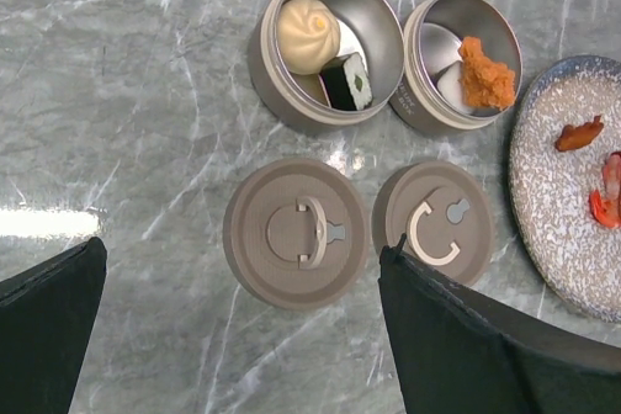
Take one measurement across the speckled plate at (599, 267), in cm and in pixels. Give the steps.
Physical span: about 25.7 cm
Edges: (582, 56), (582, 309)
Span in pixels = 309 - 56 = 253 px
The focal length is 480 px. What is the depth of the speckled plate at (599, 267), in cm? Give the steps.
Distance from the camera = focal length * physical span / span in pixels = 480 * 25.7 / 253 = 48.8 cm
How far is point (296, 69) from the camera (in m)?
0.366
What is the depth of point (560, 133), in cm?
48.3
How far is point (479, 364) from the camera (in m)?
0.081
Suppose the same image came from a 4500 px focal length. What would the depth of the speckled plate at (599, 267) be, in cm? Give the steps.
Distance from the camera = focal length * physical span / span in pixels = 4500 * 25.7 / 253 = 457.1 cm
